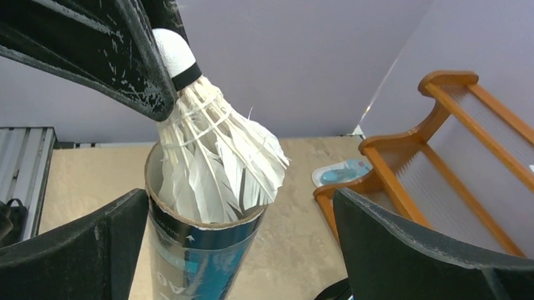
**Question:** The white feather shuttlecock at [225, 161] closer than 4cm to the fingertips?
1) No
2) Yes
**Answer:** 2

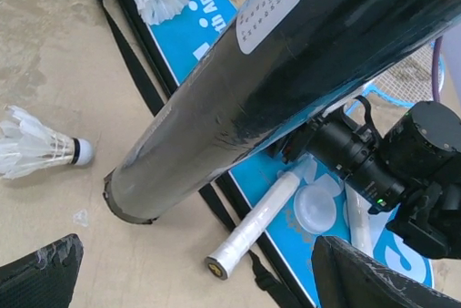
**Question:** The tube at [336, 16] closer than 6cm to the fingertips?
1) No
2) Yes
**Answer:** 1

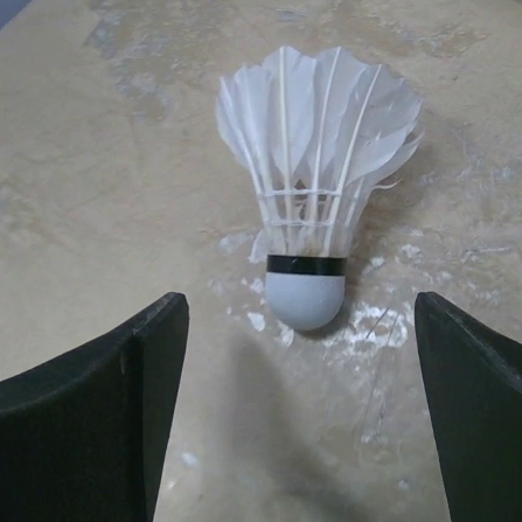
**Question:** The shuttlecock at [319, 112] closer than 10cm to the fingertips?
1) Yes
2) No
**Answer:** 1

